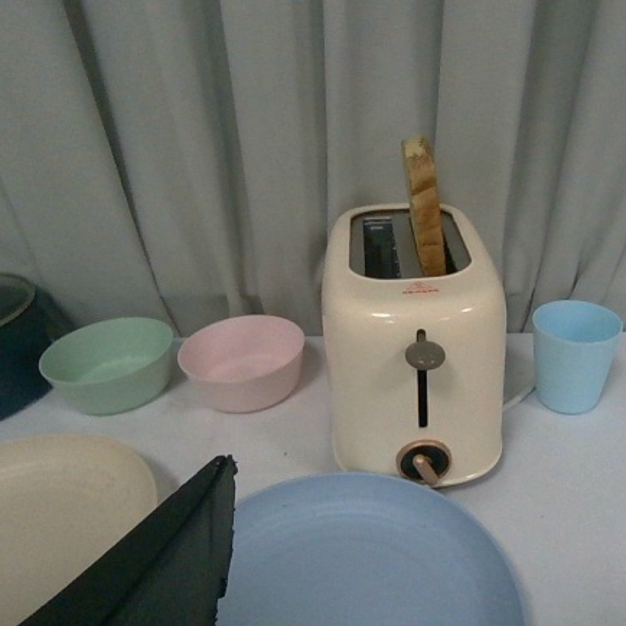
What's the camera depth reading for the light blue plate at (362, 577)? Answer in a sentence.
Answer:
The light blue plate at (362, 577) has a depth from the camera of 36.7 centimeters.
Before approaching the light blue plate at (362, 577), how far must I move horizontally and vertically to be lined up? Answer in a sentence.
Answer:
For a straight-on approach to the light blue plate at (362, 577), shift the end effector 3.3 centimeters to the left and 25.2 centimeters down.
